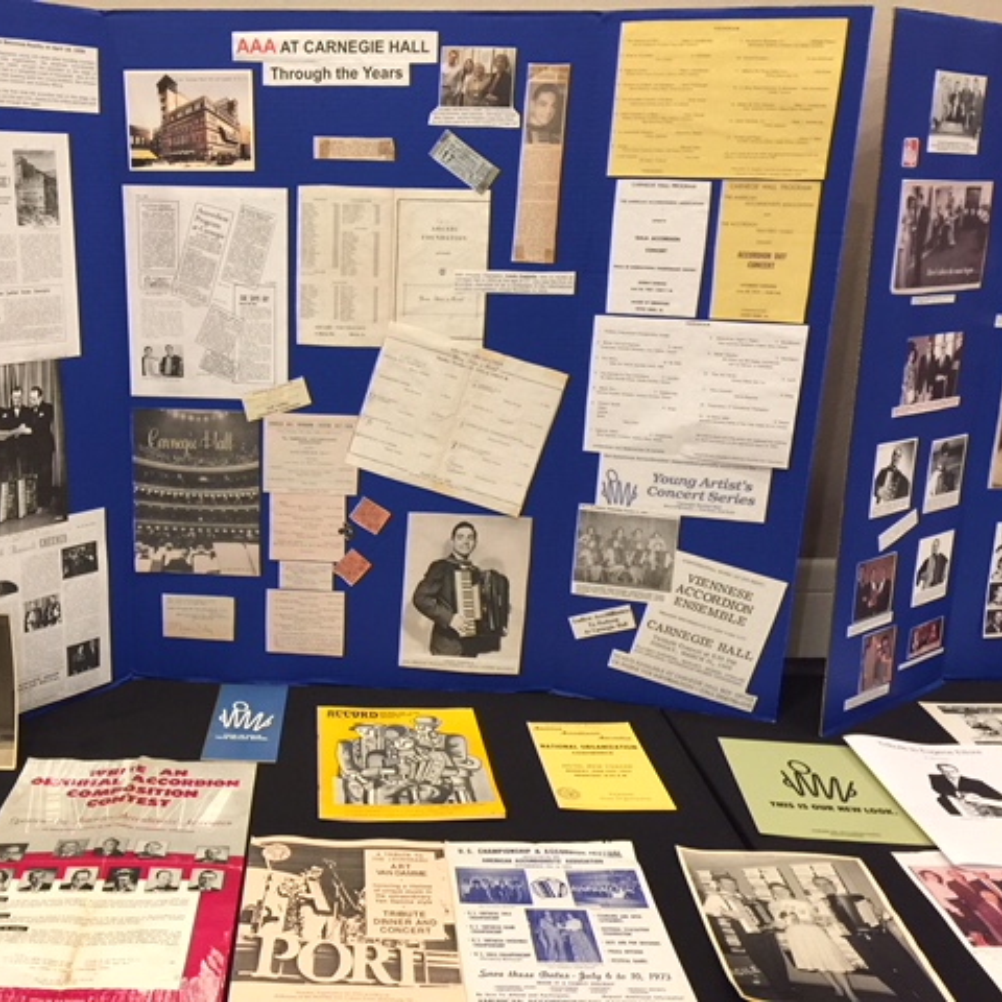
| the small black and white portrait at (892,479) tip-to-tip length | 0.09 m |
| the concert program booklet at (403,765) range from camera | 1.51 m |
